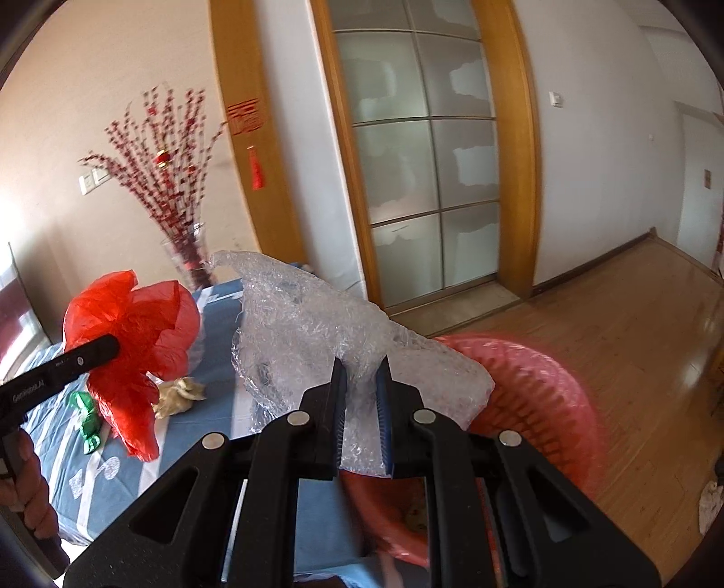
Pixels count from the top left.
Is the spot at (328, 267) farther from the camera than the spot at (593, 215)? (yes/no)

no

Give the pixel coordinates of a pink basket.

(534, 376)

